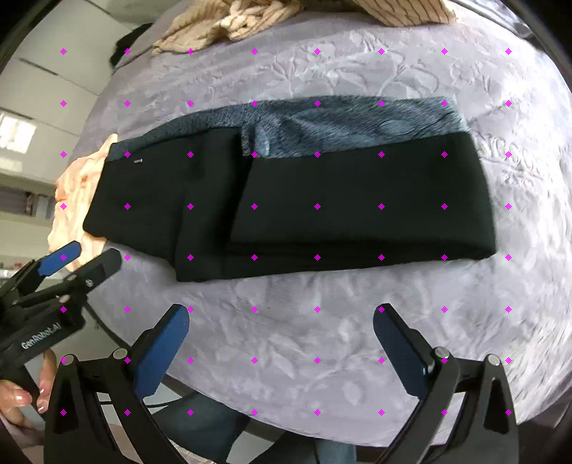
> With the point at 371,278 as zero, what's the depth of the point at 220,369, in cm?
5.0 cm
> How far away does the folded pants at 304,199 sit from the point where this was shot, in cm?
17.2 cm
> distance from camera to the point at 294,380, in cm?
18.8 cm
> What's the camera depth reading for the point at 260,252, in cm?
18.9 cm
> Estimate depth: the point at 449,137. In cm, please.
13.3 cm
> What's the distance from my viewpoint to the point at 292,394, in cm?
18.5 cm
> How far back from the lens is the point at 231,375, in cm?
21.0 cm
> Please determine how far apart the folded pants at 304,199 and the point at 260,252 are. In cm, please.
5.9 cm
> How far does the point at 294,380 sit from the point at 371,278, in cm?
12.5 cm
